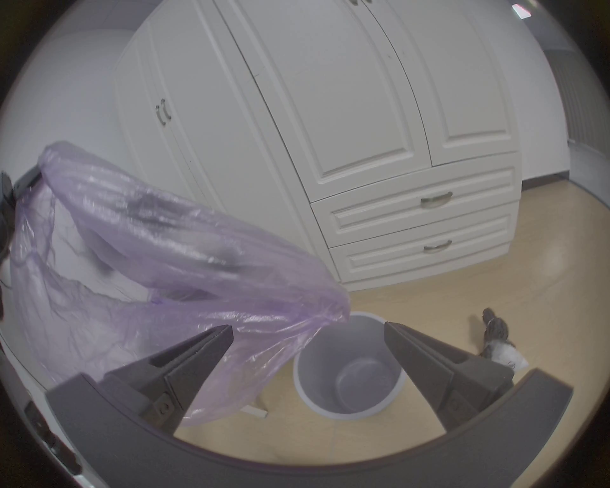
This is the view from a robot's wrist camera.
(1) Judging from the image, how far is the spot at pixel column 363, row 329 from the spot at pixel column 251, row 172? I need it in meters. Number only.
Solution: 0.576
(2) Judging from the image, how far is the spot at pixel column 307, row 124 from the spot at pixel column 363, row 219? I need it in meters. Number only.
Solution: 0.338
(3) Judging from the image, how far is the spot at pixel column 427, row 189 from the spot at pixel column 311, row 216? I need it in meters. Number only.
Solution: 0.383
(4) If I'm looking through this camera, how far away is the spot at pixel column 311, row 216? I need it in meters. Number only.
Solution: 0.558
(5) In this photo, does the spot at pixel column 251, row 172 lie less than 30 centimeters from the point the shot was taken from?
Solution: no
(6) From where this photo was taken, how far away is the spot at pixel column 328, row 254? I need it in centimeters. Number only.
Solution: 63.0
